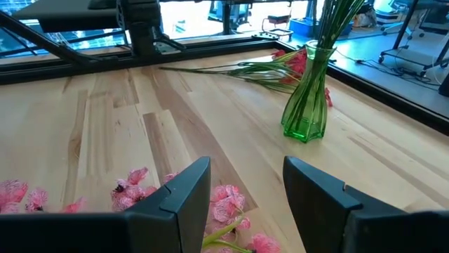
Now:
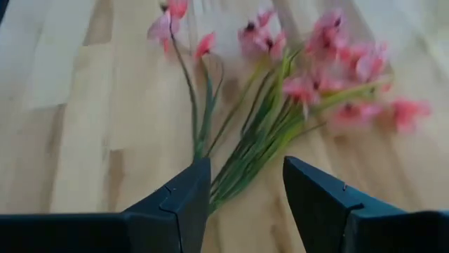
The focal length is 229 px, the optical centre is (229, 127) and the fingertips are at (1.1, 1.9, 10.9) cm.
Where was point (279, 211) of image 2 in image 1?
out of view
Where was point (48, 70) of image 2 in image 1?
out of view
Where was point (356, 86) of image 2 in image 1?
[219, 228]
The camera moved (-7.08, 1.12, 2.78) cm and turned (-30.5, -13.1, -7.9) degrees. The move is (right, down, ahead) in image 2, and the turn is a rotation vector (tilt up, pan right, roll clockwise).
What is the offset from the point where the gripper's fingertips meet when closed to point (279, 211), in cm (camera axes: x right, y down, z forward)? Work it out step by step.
In image 1: out of view, so can't triangulate
Depth by eye ≈ 16.4 cm
Right of the camera = (x − centre x) × depth / focal length = (279 − 229) × 16.4 / 229 = 3.6 cm
Down from the camera = (y − centre y) × depth / focal length = (211 − 127) × 16.4 / 229 = 6.0 cm
From the fingertips = (right, down, depth) − fingertips = (3.6, 6.0, 16.4) − (1.1, 1.9, 10.9) = (2.5, 4.1, 5.5) cm
Would closing now pinch that exact spot? no
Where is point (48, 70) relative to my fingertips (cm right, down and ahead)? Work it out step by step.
In image 1: out of view, so can't triangulate
Depth by eye ≈ 23.2 cm
Right of the camera ≈ -18.5 cm
Down from the camera ≈ -5.8 cm
From the fingertips = (right, down, depth) − fingertips = (-18.5, -5.8, 23.2) − (1.1, 1.9, 10.9) = (-19.6, -7.7, 12.3) cm
Would closing now pinch that exact spot? no
